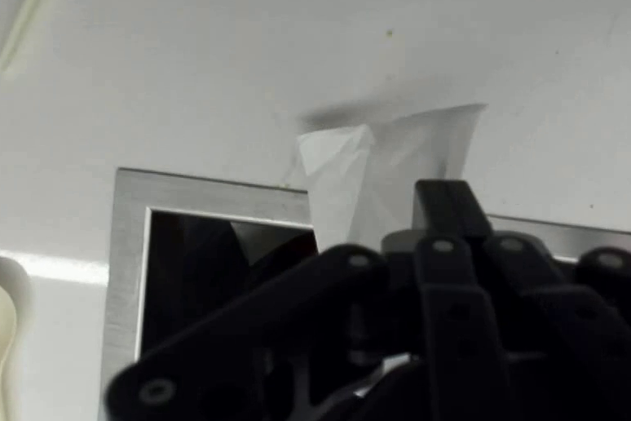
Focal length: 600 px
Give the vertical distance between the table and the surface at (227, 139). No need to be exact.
0.00 metres

